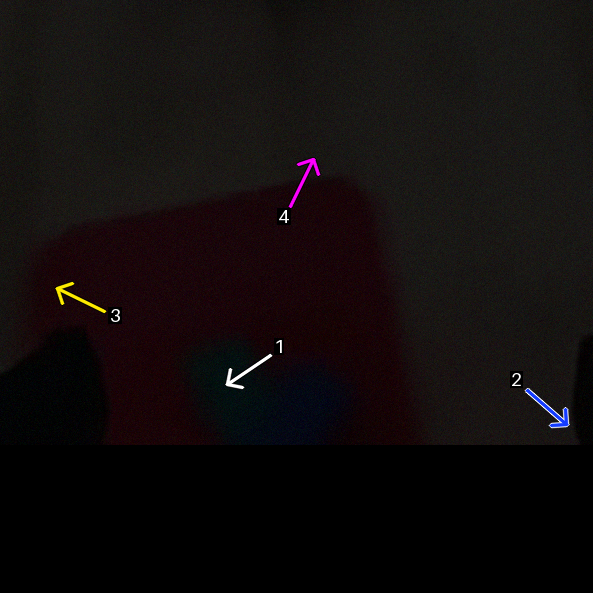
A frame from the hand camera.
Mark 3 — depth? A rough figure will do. The camera is 0.36 metres from mark 3.
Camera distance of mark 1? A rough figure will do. Somewhere near 0.37 metres.
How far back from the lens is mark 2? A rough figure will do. 0.36 metres.
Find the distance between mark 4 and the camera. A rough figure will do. Estimated at 0.44 metres.
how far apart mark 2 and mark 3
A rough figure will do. The distance is about 0.19 metres.
